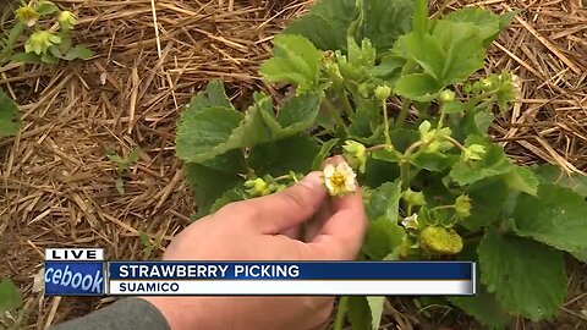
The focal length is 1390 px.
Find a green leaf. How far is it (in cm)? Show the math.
Position in the image: (240, 127)
Edge pixels: (176, 141), (318, 108)
Size in the image = sqrt((318 - 176)^2 + (141 - 108)^2) = 146 px
Actual size: about 9.7 cm
Distance from the camera = focal length * actual size / size in the image = 1390 * 9.7 / 146 = 92.3 cm
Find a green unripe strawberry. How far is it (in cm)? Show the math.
Position in the image: (440, 241)
Edge pixels: (420, 237), (461, 245)
Size in the image = sqrt((461 - 420)^2 + (245 - 237)^2) = 42 px
Actual size: about 2.6 cm
Distance from the camera = focal length * actual size / size in the image = 1390 * 2.6 / 42 = 86.0 cm
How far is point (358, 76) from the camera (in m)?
0.914
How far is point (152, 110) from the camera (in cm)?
105.0
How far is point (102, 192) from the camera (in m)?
1.032
